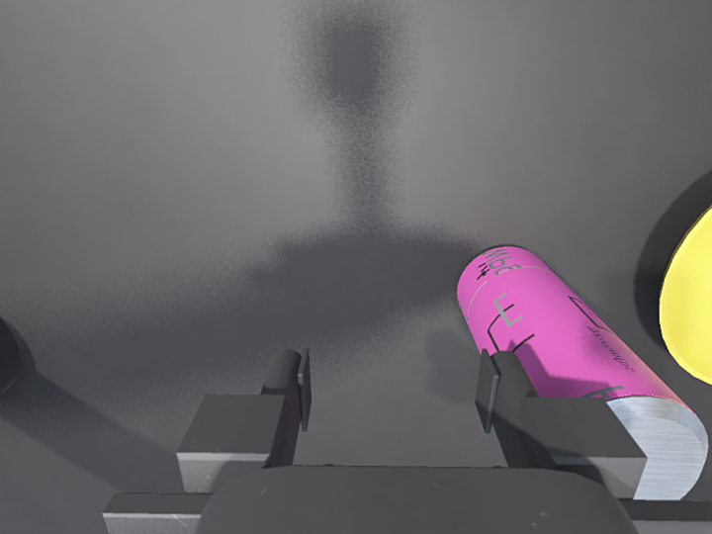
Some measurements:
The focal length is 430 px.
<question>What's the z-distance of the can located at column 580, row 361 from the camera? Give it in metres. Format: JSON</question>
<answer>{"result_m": 0.147}</answer>
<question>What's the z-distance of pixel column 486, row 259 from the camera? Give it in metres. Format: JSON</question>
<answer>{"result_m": 0.237}</answer>
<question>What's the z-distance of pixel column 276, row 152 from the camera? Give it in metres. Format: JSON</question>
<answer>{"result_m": 0.229}</answer>
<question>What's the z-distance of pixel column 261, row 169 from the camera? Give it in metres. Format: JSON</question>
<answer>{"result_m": 0.232}</answer>
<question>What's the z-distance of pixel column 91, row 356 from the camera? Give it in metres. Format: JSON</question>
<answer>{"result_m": 0.281}</answer>
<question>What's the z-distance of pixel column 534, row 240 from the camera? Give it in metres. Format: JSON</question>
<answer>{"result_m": 0.247}</answer>
